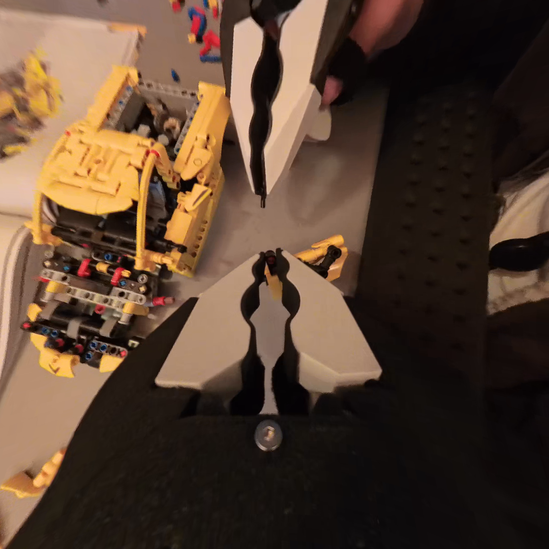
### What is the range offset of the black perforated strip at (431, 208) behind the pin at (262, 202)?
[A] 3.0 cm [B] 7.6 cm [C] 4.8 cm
A

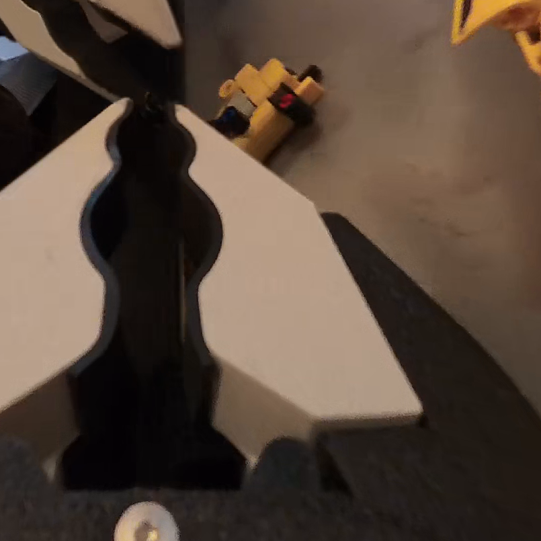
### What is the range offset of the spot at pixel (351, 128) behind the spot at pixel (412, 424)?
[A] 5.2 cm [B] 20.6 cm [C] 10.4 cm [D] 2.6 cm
C

